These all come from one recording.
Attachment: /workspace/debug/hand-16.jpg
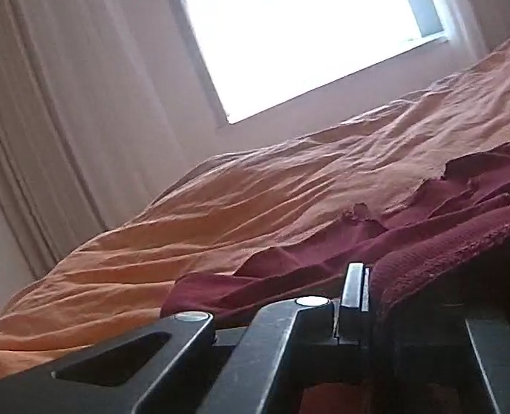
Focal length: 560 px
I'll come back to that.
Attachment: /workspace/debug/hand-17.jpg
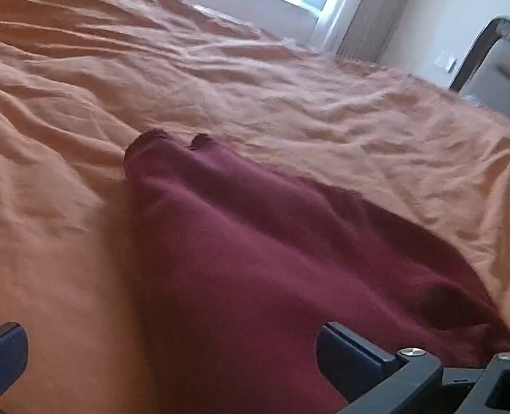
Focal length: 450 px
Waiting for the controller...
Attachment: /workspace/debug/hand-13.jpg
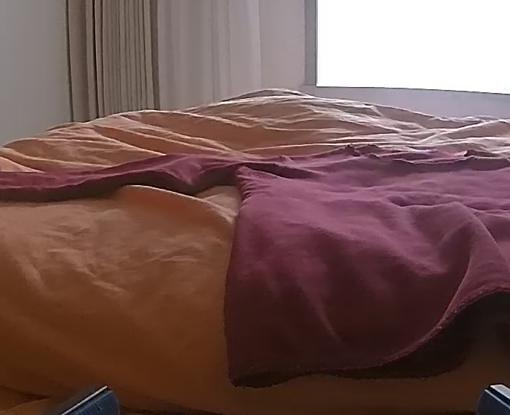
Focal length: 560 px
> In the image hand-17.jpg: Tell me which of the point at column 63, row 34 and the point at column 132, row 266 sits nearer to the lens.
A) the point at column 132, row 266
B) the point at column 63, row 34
A)
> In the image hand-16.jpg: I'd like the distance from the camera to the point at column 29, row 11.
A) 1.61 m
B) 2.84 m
B)
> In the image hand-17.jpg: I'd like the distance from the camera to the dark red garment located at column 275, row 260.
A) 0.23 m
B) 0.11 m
A)
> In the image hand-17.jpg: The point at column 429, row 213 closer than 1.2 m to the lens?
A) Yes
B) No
A)
